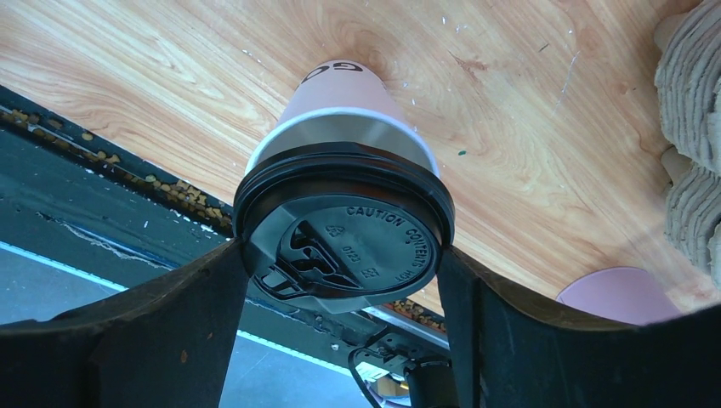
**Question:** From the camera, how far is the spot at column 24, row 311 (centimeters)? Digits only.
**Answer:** 37.4

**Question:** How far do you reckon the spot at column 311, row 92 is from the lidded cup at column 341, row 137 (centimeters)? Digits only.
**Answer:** 5.5

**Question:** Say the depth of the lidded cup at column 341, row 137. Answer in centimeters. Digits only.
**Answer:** 13.6

